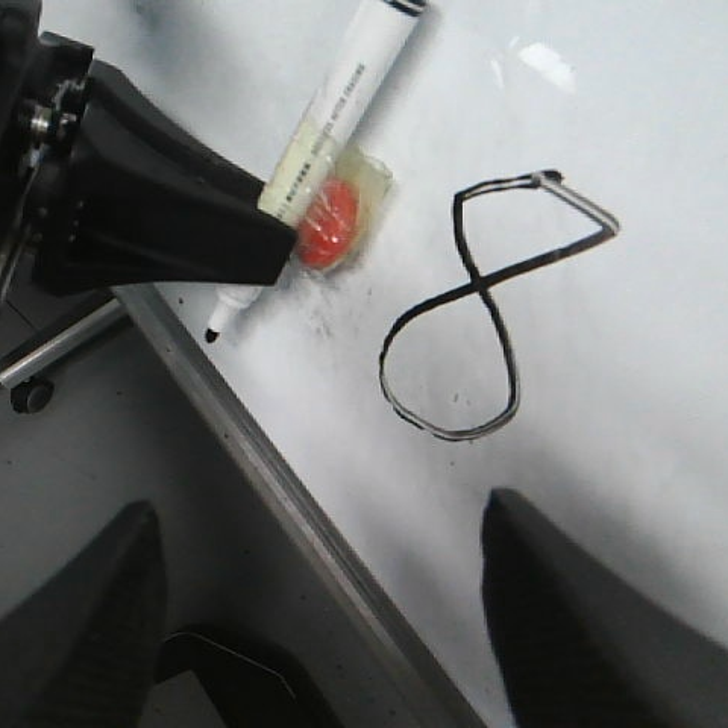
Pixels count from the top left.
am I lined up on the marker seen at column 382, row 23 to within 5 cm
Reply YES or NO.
NO
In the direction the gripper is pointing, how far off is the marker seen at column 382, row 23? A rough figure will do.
13 cm
